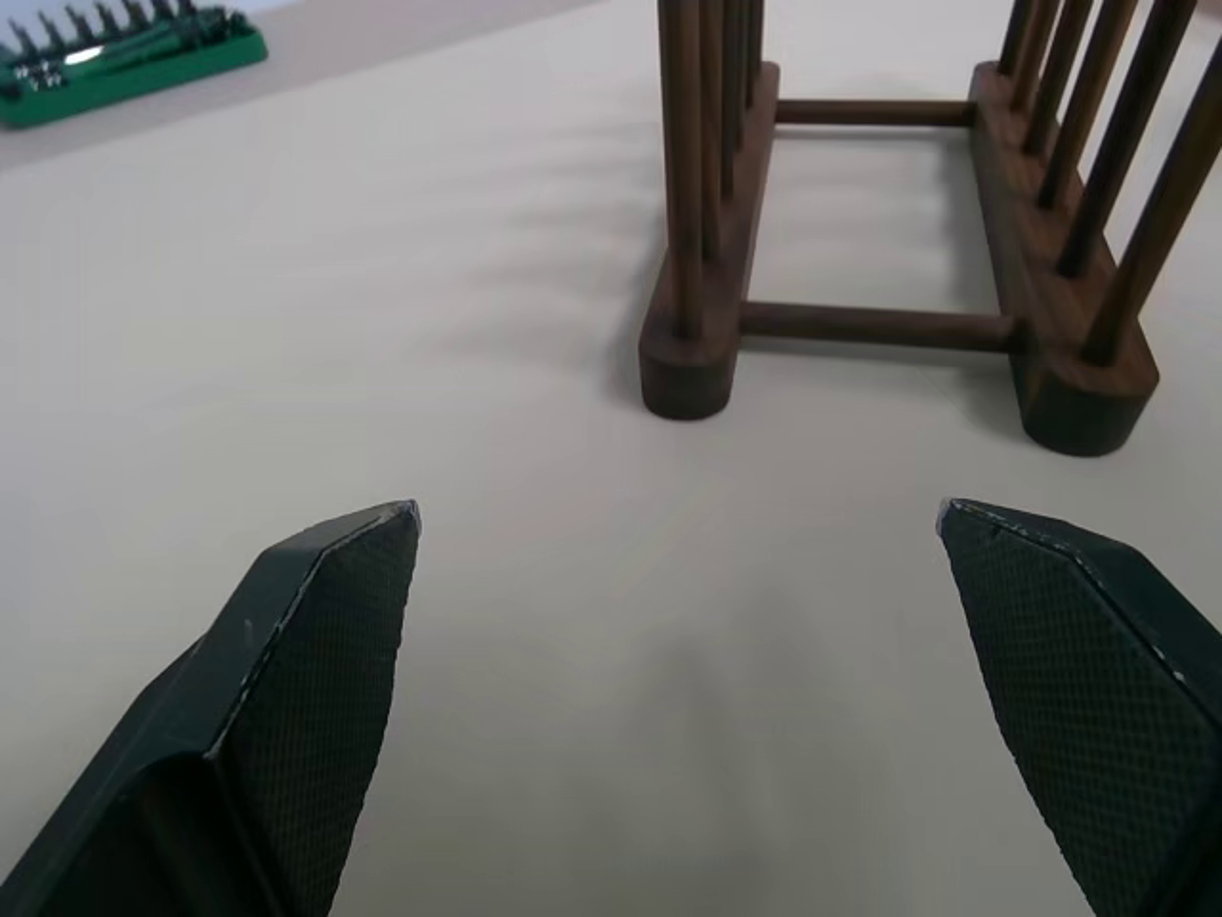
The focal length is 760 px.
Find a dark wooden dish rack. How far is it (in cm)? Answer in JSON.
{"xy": [1066, 329], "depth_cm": 17.2}
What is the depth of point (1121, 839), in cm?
6.5
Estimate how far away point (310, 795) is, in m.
0.067
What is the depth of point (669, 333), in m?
0.184
